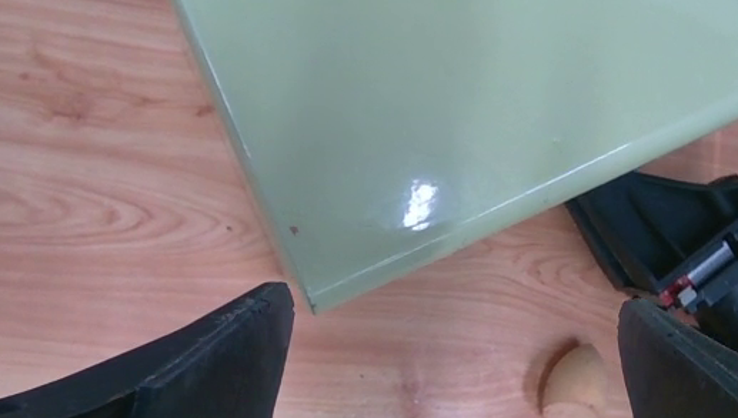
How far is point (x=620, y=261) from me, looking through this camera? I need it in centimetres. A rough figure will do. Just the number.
34
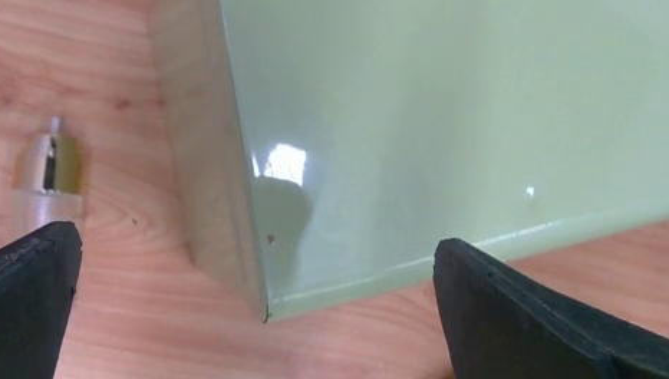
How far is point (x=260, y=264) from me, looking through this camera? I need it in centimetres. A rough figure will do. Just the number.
19
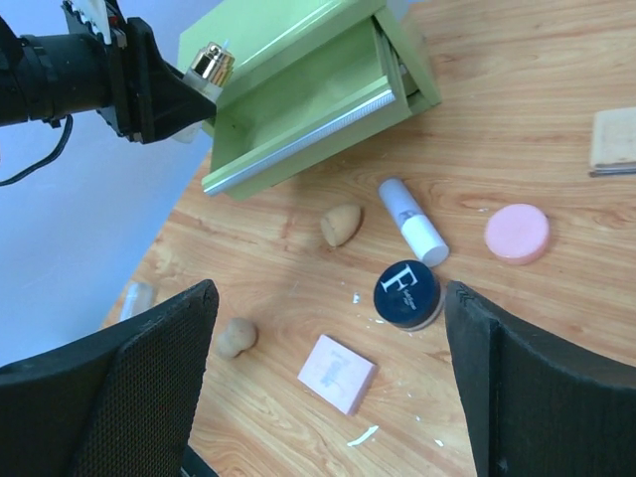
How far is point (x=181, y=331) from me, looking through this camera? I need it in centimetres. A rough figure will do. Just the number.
12
